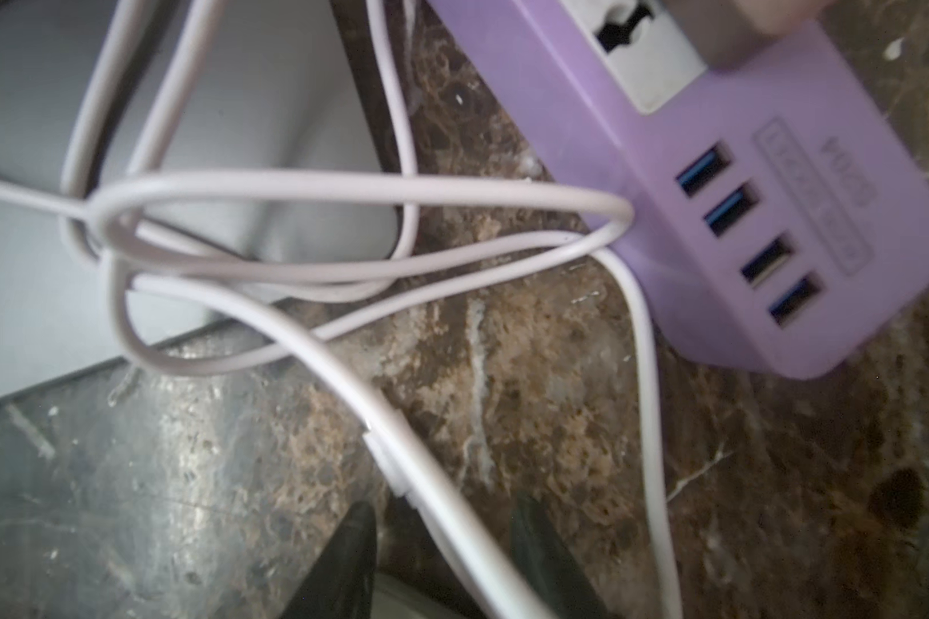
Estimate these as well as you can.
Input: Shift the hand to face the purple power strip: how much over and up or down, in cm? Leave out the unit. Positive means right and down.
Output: [8.3, -6.9]
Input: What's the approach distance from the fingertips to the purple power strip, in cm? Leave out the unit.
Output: 1.7
